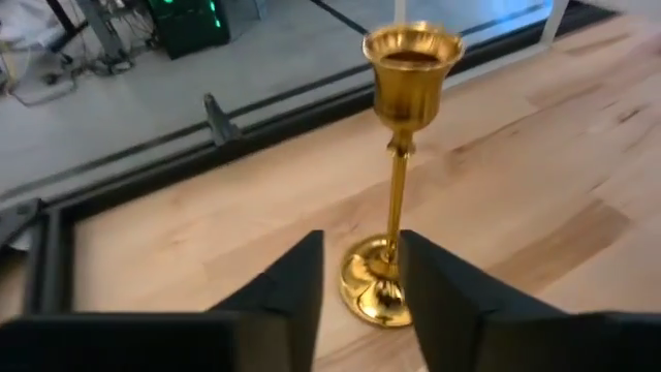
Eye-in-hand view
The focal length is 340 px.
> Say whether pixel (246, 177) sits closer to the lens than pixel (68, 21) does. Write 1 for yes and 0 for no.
1
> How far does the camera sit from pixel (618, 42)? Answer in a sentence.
That's 42.7 centimeters.
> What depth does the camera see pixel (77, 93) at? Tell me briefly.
Maybe 207.3 centimeters.
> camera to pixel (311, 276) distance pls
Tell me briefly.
Maybe 7.6 centimeters.
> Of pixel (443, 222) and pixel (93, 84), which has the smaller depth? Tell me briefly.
pixel (443, 222)
